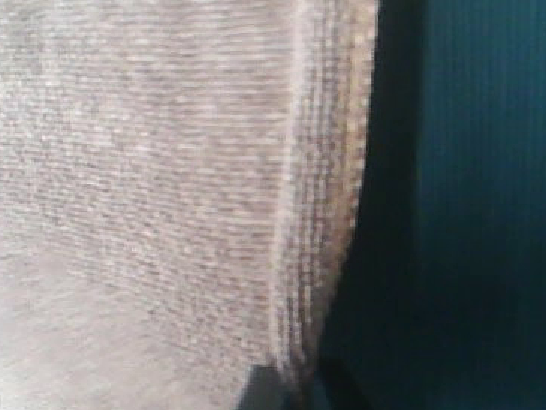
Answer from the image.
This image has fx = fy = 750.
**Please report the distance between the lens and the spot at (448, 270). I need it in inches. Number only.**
5

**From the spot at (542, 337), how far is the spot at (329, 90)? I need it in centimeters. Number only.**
5

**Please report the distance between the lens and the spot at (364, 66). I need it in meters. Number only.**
0.11

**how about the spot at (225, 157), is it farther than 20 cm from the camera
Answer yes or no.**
No

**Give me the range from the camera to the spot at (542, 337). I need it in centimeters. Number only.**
11

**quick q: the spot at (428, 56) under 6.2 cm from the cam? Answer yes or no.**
No

